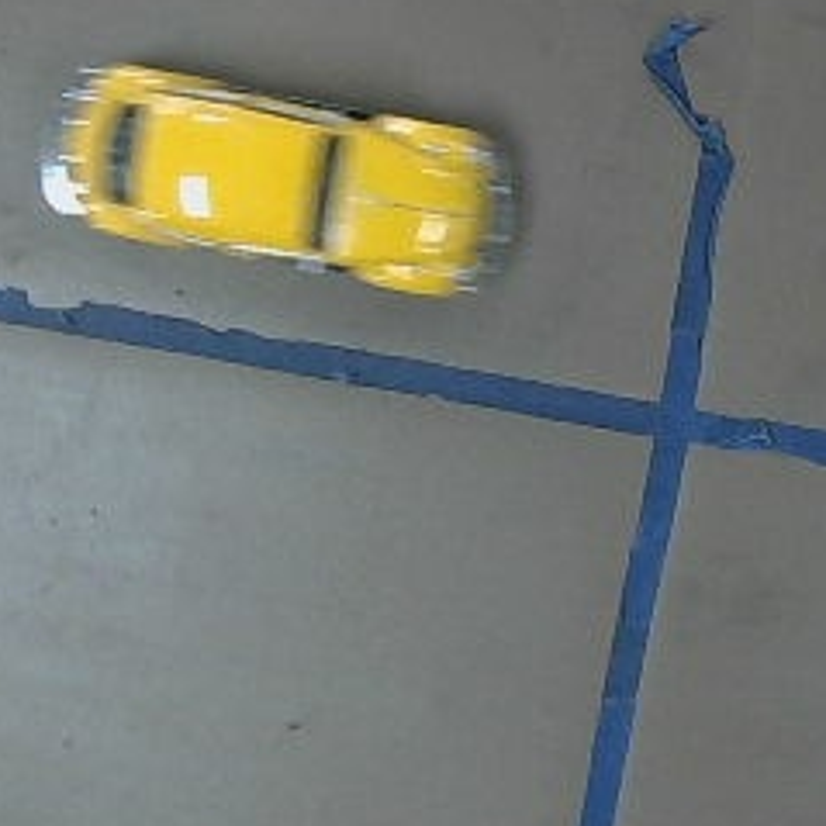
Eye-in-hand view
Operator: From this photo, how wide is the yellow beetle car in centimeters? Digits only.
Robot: 4
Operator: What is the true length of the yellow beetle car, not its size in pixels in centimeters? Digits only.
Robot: 13
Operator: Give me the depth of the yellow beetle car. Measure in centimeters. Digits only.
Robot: 44
